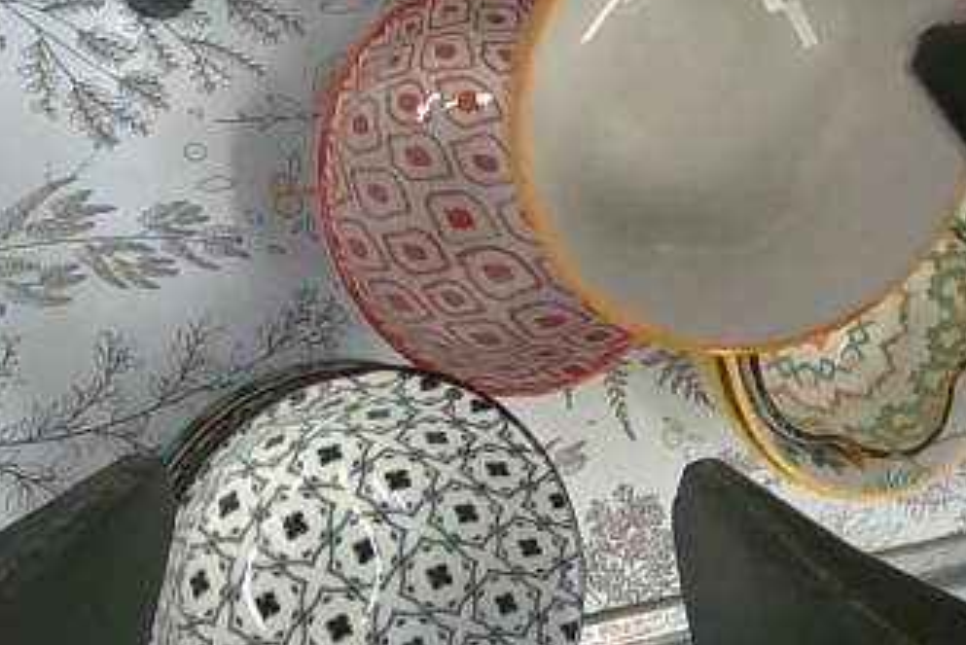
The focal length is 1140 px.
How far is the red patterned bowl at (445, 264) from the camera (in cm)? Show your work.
Actual size ≈ 10.9 cm
Opposite edges: (402, 5), (505, 391)
Size in the image = √((505 - 402)² + (391 - 5)²) = 400 px
Depth = focal length × actual size / size in the image = 1140 × 10.9 / 400 = 31.1 cm
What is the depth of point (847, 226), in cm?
27.4
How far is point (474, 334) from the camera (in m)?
0.303
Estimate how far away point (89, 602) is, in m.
0.115
